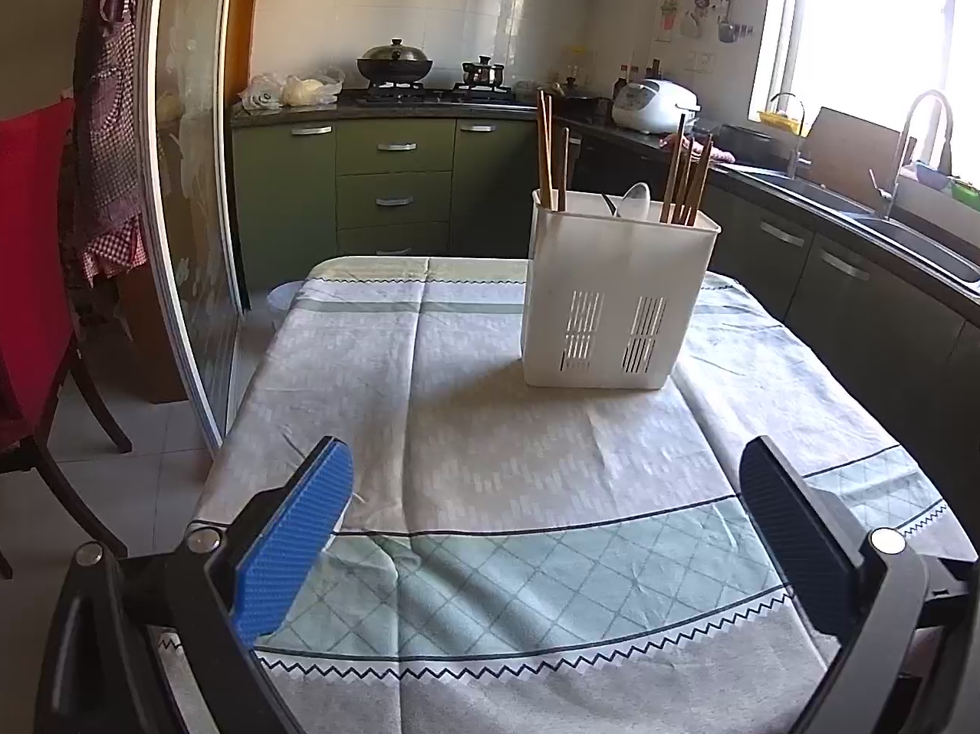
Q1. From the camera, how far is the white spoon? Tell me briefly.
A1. Close to 0.387 m.

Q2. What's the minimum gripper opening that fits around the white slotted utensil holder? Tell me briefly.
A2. About 0.138 m, judging by the image.

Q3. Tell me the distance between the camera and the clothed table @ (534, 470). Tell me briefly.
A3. Close to 0.322 m.

